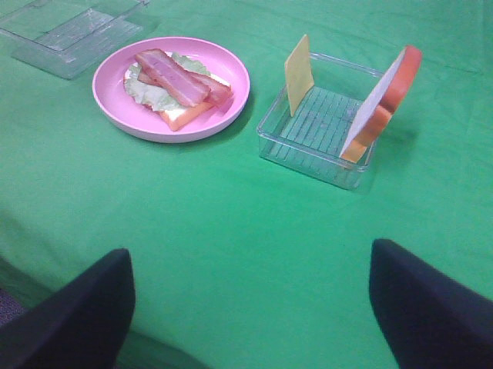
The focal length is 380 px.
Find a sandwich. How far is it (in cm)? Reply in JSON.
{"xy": [172, 84], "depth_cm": 49.6}
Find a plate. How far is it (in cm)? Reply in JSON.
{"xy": [129, 115], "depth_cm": 49.7}
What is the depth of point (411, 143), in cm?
51.0
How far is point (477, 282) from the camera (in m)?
0.387
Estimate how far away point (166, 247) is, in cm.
38.5
